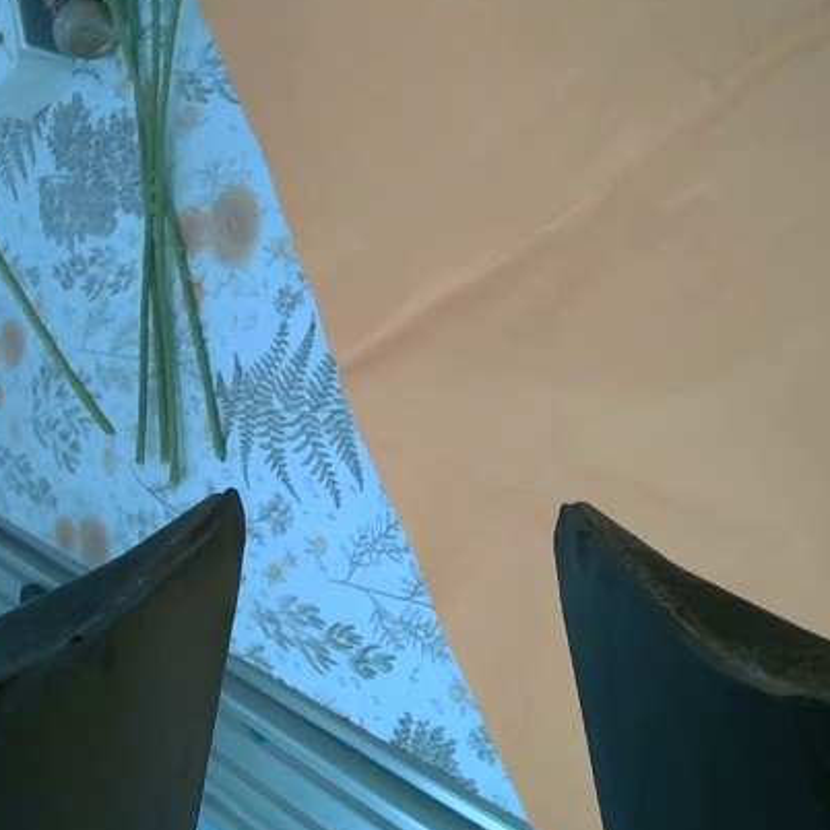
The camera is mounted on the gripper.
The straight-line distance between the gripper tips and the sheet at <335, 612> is 30 cm.
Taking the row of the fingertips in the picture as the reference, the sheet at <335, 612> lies below it.
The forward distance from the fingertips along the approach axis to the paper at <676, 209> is 17 cm.
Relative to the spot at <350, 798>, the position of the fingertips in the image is higher.
